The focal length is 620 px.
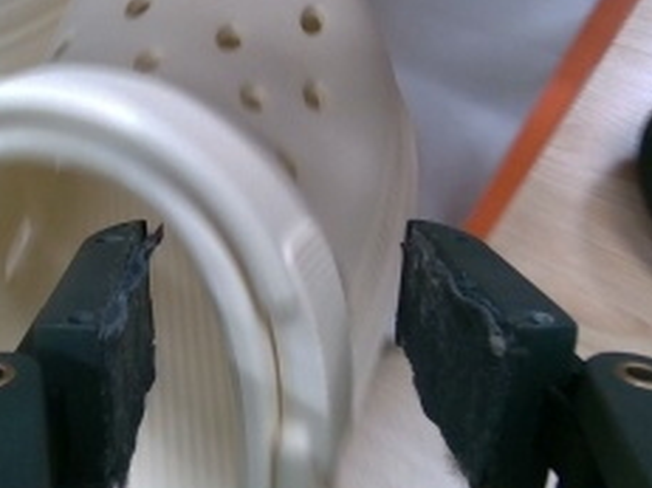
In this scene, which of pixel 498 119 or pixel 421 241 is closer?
pixel 421 241

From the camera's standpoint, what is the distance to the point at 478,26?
24.9 cm

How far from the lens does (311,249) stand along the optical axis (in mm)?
93

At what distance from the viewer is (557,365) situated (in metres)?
0.075

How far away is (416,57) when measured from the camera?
0.782 feet

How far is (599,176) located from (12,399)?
8.39 inches

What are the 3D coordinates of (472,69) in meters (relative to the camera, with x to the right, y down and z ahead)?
(0.053, -0.065, 0.236)

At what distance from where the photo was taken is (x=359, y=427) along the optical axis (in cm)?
17.7

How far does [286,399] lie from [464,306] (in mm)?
40

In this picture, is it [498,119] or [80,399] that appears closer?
[80,399]

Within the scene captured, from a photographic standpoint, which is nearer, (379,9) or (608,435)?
(608,435)

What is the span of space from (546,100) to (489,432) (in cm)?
11.4

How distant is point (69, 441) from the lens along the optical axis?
0.070 metres

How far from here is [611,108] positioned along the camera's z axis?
0.244 meters

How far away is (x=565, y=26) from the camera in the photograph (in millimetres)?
250

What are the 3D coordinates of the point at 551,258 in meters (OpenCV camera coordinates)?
(0.071, 0.004, 0.210)

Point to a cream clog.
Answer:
(238, 69)
